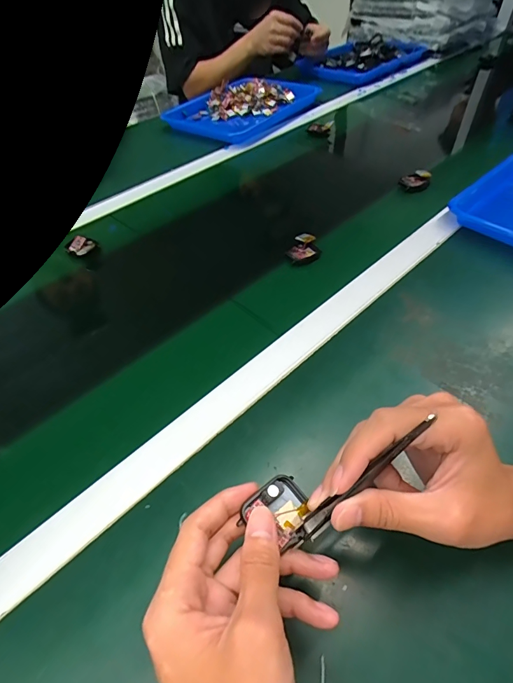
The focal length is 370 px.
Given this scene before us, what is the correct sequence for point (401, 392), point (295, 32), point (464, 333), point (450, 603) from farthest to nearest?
point (295, 32)
point (464, 333)
point (401, 392)
point (450, 603)

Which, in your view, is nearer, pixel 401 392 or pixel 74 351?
pixel 401 392

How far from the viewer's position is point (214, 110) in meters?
0.853

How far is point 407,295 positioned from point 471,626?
31.9cm

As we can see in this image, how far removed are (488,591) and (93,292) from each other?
1.069 meters

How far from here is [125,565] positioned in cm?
28.2

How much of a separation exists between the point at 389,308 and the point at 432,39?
3.490ft

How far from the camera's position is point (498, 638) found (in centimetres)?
24.1

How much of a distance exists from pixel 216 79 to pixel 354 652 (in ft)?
4.088

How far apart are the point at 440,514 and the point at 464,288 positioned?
349 millimetres

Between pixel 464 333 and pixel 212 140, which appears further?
pixel 212 140

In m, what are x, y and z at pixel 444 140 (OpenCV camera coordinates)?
(0.812, -0.870, 1.586)

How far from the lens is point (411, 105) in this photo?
3.821ft

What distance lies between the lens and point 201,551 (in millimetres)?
209

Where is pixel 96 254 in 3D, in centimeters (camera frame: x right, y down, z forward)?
(-24.0, -13.1, 55.0)

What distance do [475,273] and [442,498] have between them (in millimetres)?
377

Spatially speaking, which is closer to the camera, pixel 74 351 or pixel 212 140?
pixel 212 140

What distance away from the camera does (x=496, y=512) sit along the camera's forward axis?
20.9 cm

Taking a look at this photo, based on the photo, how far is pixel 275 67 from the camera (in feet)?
4.160

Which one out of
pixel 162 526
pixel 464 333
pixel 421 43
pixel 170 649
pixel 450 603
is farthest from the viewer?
pixel 421 43

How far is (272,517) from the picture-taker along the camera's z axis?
0.222 metres

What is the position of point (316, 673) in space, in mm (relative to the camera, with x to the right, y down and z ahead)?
(38, 212, 235)

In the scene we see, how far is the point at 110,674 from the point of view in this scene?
0.796ft
